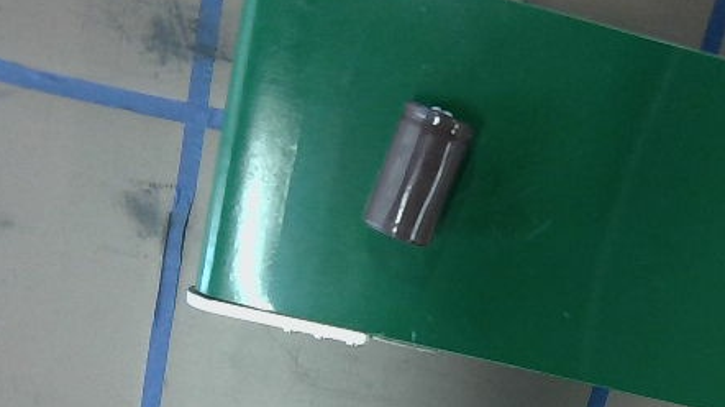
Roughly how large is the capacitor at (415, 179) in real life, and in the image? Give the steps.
Real size ≈ 5.4 cm
Edge pixels: (393, 238), (442, 111)
Size in the image = √((442 - 393)² + (238 - 111)²) = 136 px
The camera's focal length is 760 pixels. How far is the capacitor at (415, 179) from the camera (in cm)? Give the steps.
Distance from the camera = focal length × real size / size in the image = 760 × 5.4 / 136 = 30.2 cm
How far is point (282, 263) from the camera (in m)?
0.329
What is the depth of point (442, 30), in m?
0.308
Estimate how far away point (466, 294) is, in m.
0.335
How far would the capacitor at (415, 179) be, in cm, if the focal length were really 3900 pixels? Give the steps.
Distance from the camera = focal length × real size / size in the image = 3900 × 5.4 / 136 = 154.9 cm
